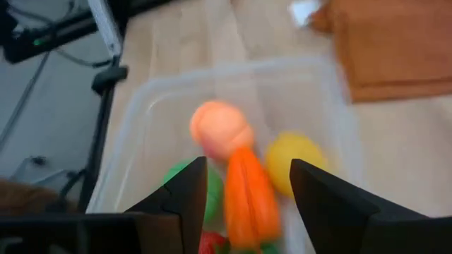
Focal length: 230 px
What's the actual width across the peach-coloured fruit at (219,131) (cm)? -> Probably around 4.6 centimeters.
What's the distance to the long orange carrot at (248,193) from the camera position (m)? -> About 0.153 meters.
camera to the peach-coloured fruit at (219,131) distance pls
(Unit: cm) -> Roughly 18.4 centimeters.
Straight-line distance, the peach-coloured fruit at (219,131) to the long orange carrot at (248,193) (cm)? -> My estimate is 5.6 centimeters.
